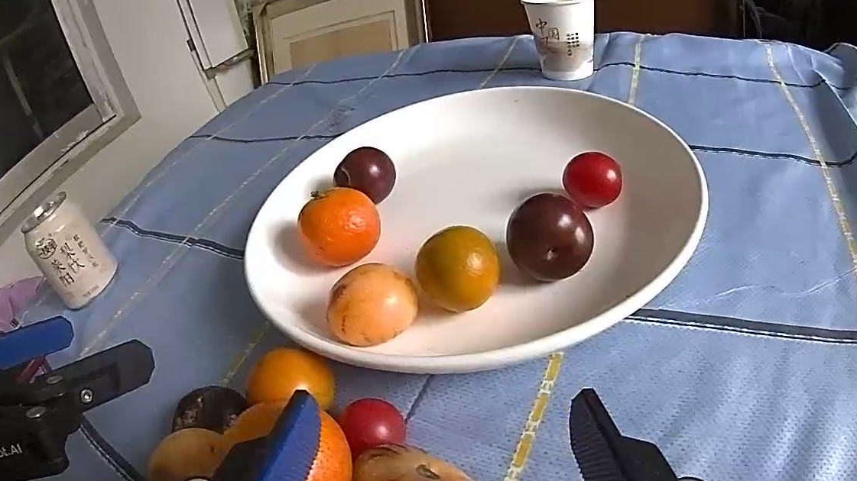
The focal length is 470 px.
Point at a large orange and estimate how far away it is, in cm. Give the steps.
Position in the image: (339, 221)
Opposite edges: (302, 238), (379, 214)
Span in the image = √((379 − 302)² + (238 − 214)²) = 81 px
Real span ≈ 4.4 cm
Distance from the camera = focal length × real span ÷ span in the image = 470 × 4.4 ÷ 81 = 25.5 cm
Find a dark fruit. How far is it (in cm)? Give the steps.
Position in the image: (548, 227)
Opposite edges: (518, 206), (580, 268)
Span in the image = √((580 − 518)² + (268 − 206)²) = 88 px
Real span ≈ 3.9 cm
Distance from the camera = focal length × real span ÷ span in the image = 470 × 3.9 ÷ 88 = 20.8 cm
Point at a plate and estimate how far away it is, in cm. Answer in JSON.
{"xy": [472, 155], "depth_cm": 33.1}
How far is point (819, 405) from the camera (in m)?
0.15
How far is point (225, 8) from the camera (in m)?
1.32
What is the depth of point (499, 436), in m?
0.18
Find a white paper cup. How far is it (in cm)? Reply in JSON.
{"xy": [560, 17], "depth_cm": 38.3}
